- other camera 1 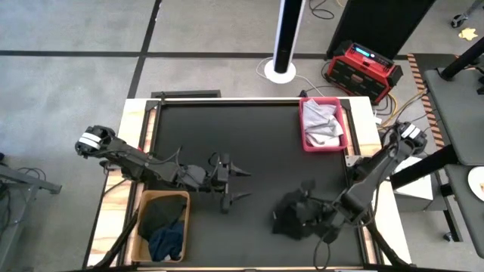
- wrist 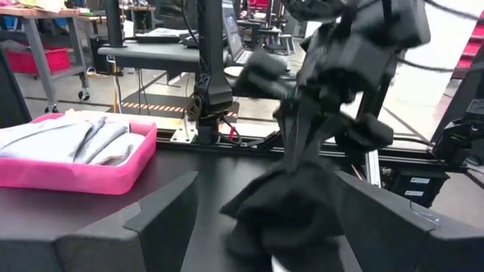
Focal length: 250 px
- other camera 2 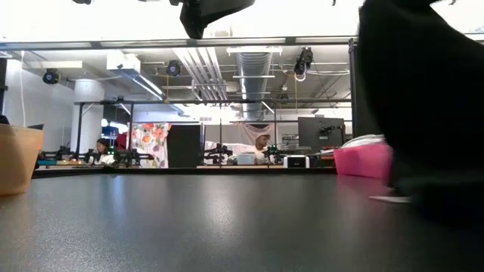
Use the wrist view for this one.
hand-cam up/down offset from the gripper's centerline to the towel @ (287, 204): 0.106 m down
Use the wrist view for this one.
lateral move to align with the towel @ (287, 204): 0.038 m right
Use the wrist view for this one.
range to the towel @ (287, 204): 0.271 m
